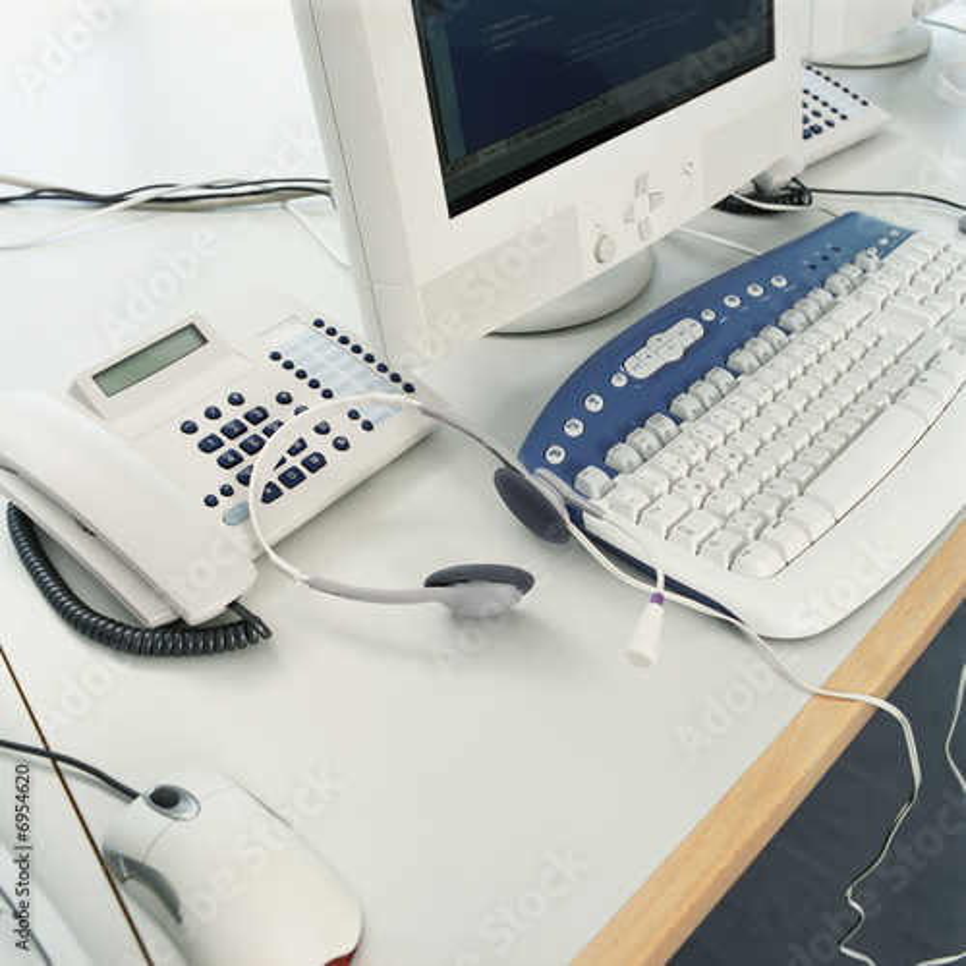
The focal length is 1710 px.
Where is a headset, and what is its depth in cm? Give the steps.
Pixel: (462, 578)
Opposite edges: (257, 458), (663, 594)
Apparent span = √((663 - 257)² + (594 - 458)²) = 428 px
Real span ≈ 20.1 cm
Depth = focal length × real span / apparent span = 1710 × 20.1 / 428 = 80.3 cm
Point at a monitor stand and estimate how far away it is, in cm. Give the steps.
Pixel: (590, 298)
Opposite edges: (497, 333), (652, 267)
Apparent span = √((652 - 497)² + (333 - 267)²) = 168 px
Real span ≈ 9.5 cm
Depth = focal length × real span / apparent span = 1710 × 9.5 / 168 = 96.7 cm
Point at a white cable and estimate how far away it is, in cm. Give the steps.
Pixel: (317, 236)
Opposite edges: (284, 203), (348, 267)
Apparent span = √((348 - 284)² + (267 - 203)²) = 91 px
Real span ≈ 5.5 cm
Depth = focal length × real span / apparent span = 1710 × 5.5 / 91 = 103.4 cm
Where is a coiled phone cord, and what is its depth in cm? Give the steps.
Pixel: (116, 628)
Opposite edges: (14, 547), (267, 638)
Apparent span = √((267 - 14)² + (638 - 547)²) = 269 px
Real span ≈ 12.5 cm
Depth = focal length × real span / apparent span = 1710 × 12.5 / 269 = 79.5 cm
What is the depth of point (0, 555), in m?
0.849
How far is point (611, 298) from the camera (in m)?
0.967
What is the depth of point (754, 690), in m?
0.758
